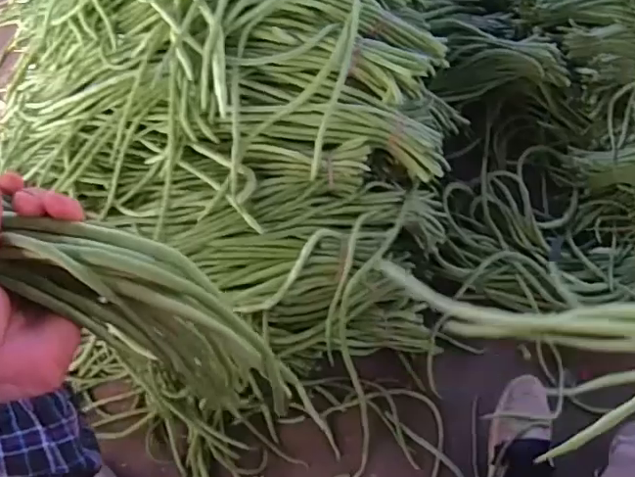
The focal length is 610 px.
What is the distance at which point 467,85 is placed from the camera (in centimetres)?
87.1

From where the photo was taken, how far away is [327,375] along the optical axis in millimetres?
723

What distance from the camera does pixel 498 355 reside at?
76.5 centimetres

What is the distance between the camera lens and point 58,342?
27.4 centimetres

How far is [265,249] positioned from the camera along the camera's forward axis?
63.8cm

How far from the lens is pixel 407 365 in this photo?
0.748 meters

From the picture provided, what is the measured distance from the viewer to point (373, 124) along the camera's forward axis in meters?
0.657

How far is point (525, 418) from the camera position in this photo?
663 millimetres

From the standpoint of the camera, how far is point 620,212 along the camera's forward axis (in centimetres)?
83.0
